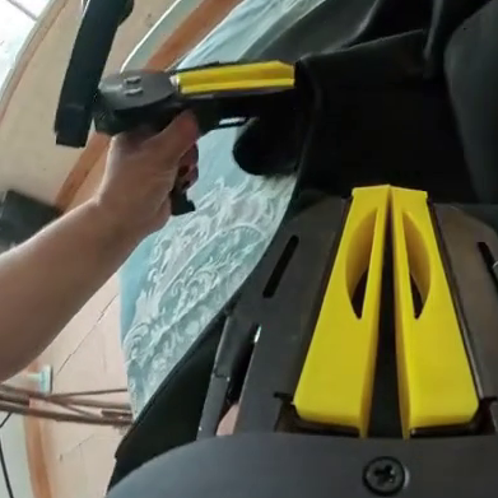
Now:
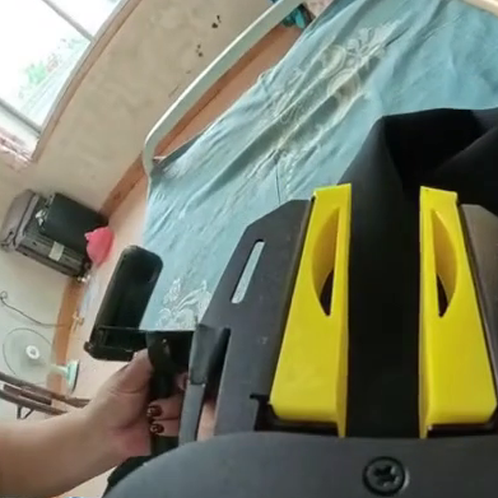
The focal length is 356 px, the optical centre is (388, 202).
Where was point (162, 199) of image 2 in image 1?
hidden
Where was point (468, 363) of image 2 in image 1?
moved
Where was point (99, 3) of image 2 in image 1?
out of view
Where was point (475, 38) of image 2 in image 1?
out of view
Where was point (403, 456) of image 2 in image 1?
on the gripper
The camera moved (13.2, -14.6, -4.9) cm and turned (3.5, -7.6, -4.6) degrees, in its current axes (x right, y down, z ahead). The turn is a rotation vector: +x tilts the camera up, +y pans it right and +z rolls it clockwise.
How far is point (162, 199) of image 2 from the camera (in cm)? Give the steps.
In image 1: hidden, so can't triangulate
Depth by eye ~ 78.3 cm
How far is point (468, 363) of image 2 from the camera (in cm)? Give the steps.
In image 1: it moved, so can't triangulate
Depth by eye ~ 6.7 cm
